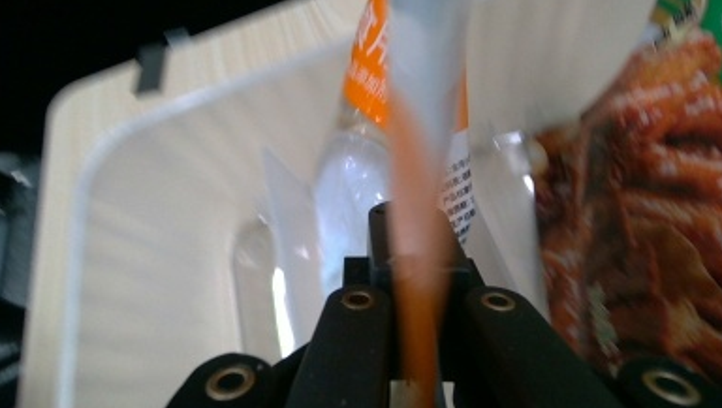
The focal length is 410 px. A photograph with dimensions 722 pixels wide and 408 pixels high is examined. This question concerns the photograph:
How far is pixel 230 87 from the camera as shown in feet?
0.514

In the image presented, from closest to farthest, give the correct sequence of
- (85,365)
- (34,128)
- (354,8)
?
(85,365), (354,8), (34,128)

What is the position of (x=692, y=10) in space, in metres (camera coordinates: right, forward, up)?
(0.107, 0.130, 0.062)

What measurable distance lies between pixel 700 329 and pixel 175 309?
0.183m

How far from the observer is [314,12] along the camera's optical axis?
0.298 meters

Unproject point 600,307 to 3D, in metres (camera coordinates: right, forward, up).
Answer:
(0.082, 0.139, -0.035)

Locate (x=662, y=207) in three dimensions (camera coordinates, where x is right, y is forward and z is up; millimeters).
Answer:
(91, 122, -1)

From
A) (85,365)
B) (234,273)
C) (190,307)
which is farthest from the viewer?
(234,273)

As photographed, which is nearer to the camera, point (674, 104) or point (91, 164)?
point (674, 104)

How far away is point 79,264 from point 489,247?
0.564 ft

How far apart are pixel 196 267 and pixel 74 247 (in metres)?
0.065

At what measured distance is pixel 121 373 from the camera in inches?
5.47

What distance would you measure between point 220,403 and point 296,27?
29.1 centimetres

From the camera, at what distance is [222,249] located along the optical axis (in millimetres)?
224

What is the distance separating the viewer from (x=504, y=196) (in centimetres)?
21.2

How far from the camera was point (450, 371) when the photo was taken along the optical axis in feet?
0.248

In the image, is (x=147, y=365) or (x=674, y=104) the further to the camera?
(x=147, y=365)

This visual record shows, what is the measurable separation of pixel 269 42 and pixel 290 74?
0.159 metres

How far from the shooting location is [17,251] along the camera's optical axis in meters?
1.111

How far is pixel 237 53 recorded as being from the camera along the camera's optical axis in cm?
29.7

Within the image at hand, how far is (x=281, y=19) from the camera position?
0.993ft

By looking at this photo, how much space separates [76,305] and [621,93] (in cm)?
20.6

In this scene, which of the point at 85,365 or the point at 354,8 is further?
the point at 354,8
